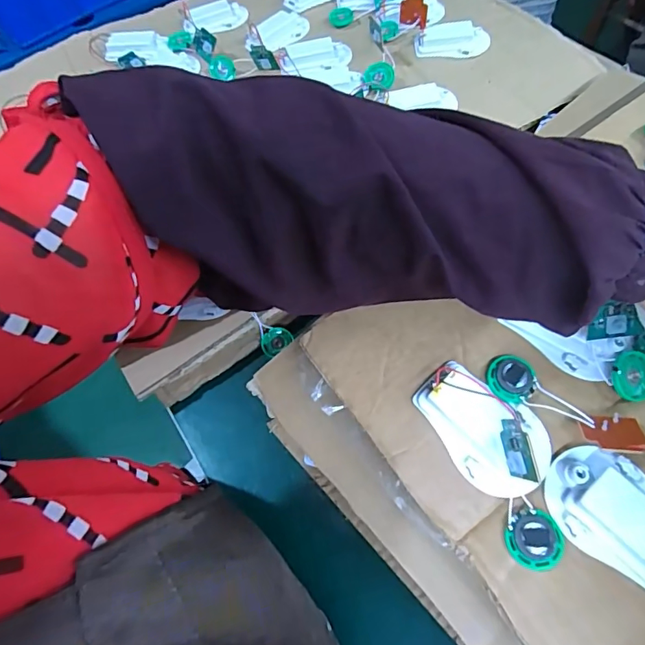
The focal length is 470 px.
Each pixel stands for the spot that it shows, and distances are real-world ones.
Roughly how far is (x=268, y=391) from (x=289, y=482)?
9.2 centimetres

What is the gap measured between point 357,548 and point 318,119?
0.298 m

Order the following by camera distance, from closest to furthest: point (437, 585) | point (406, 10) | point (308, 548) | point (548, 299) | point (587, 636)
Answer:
point (548, 299), point (587, 636), point (437, 585), point (308, 548), point (406, 10)

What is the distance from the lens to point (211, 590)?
21.0cm

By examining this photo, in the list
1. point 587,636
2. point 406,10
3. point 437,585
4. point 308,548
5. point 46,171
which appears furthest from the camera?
point 406,10

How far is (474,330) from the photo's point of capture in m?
0.292

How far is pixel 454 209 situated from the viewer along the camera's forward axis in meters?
0.179

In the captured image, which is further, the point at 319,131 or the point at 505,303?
the point at 505,303

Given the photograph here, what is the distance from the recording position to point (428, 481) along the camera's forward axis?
26.5 cm

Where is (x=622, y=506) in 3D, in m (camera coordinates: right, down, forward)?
(0.151, 0.092, 0.229)

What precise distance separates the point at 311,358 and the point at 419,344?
70mm

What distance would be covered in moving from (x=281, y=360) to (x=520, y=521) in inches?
7.18

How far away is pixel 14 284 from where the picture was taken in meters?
0.162

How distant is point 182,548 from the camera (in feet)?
0.695

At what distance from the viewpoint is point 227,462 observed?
1.310 feet

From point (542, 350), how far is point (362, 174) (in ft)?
0.571

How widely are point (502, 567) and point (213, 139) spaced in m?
0.245

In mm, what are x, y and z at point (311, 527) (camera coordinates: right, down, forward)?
(-7, 154, 363)

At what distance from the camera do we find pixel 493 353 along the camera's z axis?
284 millimetres

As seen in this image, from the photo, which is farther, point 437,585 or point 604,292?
point 437,585

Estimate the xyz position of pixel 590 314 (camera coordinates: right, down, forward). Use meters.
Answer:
(0.109, -0.003, 0.182)

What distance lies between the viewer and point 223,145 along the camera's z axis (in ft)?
0.562
